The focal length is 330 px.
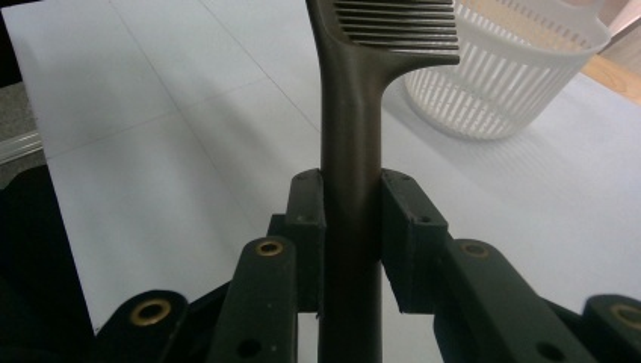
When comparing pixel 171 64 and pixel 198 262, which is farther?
pixel 171 64

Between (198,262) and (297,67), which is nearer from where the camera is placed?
(198,262)

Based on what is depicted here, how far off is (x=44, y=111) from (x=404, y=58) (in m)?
0.330

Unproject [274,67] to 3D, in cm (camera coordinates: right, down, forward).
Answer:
(-4.6, -11.9, 33.9)

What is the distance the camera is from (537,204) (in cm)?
25.5

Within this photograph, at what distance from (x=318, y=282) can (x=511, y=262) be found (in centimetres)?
20.4

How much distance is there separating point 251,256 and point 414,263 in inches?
1.44

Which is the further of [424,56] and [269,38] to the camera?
[269,38]

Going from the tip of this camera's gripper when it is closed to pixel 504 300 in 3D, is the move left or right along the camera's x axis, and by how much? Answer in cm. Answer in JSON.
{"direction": "right", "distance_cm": 2.3}

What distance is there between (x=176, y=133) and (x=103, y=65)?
12.6 cm

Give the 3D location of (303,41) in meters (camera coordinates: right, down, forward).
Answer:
(-0.018, -0.159, 0.369)

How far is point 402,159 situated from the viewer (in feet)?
0.903

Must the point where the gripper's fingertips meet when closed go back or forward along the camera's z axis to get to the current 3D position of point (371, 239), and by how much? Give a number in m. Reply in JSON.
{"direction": "back", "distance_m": 0.023}

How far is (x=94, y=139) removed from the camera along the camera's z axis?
27.0cm

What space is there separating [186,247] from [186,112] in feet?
0.433

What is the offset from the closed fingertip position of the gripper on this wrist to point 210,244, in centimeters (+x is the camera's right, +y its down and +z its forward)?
(-8.3, 3.4, 11.1)

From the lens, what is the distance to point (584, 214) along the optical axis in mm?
252

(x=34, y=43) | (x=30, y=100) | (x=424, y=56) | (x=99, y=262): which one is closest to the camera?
(x=424, y=56)

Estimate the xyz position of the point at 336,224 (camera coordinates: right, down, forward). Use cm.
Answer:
(0.5, 1.1, 8.7)

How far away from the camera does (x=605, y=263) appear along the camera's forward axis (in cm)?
22.8

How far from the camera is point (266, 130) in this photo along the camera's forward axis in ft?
0.939

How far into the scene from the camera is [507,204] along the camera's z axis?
0.832ft

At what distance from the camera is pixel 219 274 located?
0.212 m

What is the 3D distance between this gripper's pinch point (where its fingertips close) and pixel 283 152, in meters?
0.169

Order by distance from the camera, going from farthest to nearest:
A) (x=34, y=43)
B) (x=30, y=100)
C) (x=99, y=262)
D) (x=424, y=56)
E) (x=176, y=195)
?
1. (x=34, y=43)
2. (x=30, y=100)
3. (x=176, y=195)
4. (x=99, y=262)
5. (x=424, y=56)

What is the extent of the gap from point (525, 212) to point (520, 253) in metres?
0.037

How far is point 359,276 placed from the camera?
88 millimetres
